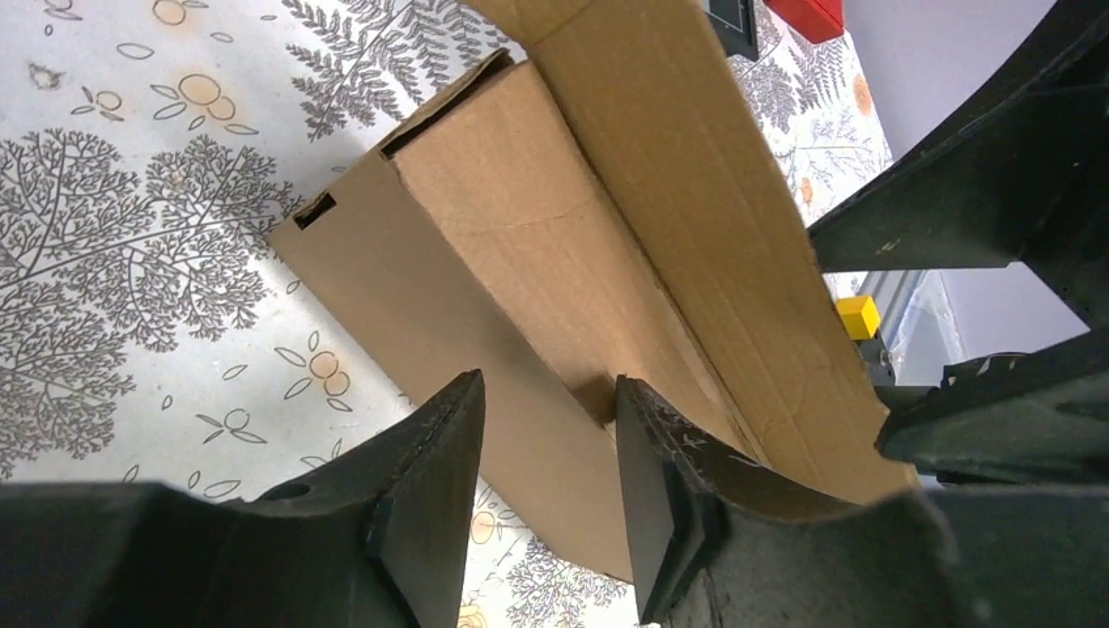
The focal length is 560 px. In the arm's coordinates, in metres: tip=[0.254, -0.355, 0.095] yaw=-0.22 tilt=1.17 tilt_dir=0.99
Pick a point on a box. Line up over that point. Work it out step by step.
Box: at (556, 245)
Where the gripper would land: (548, 390)
Gap right in the image ≈ -0.005 m
Gap up in the image ≈ 0.037 m
Image right, in the arm's axes = (cos(yaw), sin(yaw)) = (cos(-0.22), sin(-0.22)) = (0.976, -0.218)
Image up, in the arm's axes = (-sin(yaw), cos(yaw)) = (0.218, 0.976)
Move = gap right · image right + gap up · image up = -0.005 · (0.976, -0.218) + 0.037 · (0.218, 0.976) = (0.003, 0.037) m
Target = tip + move = (0.254, -0.355) + (0.003, 0.037) = (0.257, -0.318) m
Distance to move = √(0.003² + 0.037²) = 0.037 m
Already lined up (within 0.02 m)? 0.037 ≥ 0.02, so no
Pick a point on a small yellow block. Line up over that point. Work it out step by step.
Small yellow block: at (857, 308)
Where the gripper would land: (548, 390)
Gap right in the image ≈ 0.358 m
Gap up in the image ≈ 0.074 m
Image right, in the arm's axes = (cos(yaw), sin(yaw)) = (cos(-0.22), sin(-0.22)) = (0.976, -0.218)
Image up, in the arm's axes = (-sin(yaw), cos(yaw)) = (0.218, 0.976)
Move = gap right · image right + gap up · image up = 0.358 · (0.976, -0.218) + 0.074 · (0.218, 0.976) = (0.366, -0.006) m
Target = tip + move = (0.254, -0.355) + (0.366, -0.006) = (0.620, -0.361) m
Distance to move = √(0.366² + (-0.006)²) = 0.366 m
Already lined up (within 0.02 m)? 0.366 ≥ 0.02, so no
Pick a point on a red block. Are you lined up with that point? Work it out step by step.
Red block: at (818, 25)
Where the gripper would land: (548, 390)
Gap right in the image ≈ 0.324 m
Gap up in the image ≈ 0.301 m
Image right, in the arm's axes = (cos(yaw), sin(yaw)) = (cos(-0.22), sin(-0.22)) = (0.976, -0.218)
Image up, in the arm's axes = (-sin(yaw), cos(yaw)) = (0.218, 0.976)
Move = gap right · image right + gap up · image up = 0.324 · (0.976, -0.218) + 0.301 · (0.218, 0.976) = (0.382, 0.223) m
Target = tip + move = (0.254, -0.355) + (0.382, 0.223) = (0.636, -0.132) m
Distance to move = √(0.382² + 0.223²) = 0.442 m
Lined up (within 0.02 m)? 0.442 ≥ 0.02, so no
